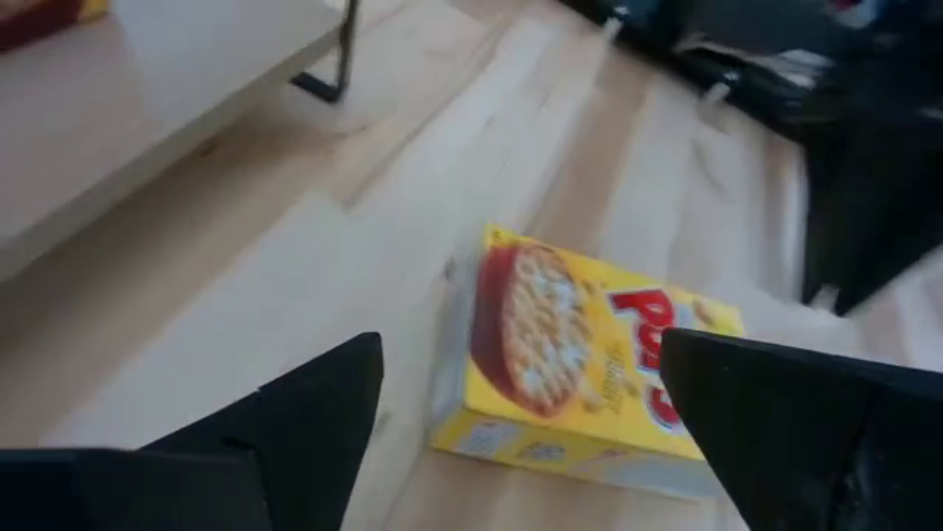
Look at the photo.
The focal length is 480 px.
How far forward, along the gripper's axis, is the box at <37, 27> from the tips of the jaws?
Options: 7.0cm | 3.7cm
7.0cm
Relative to where the hand is now, is the box at <37, 27> left or right?
Options: left | right
left
